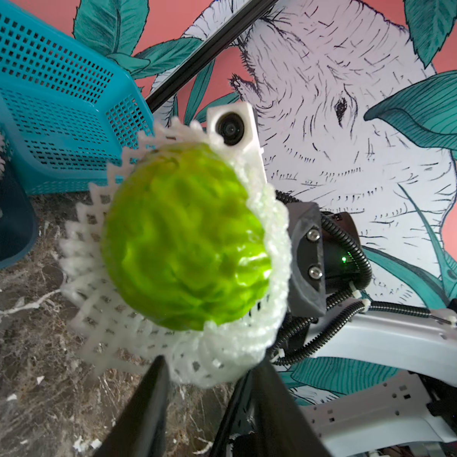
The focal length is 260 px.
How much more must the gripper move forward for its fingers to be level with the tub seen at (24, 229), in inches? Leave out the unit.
7.4

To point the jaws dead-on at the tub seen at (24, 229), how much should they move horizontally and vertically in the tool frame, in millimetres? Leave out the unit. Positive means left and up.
205, -48

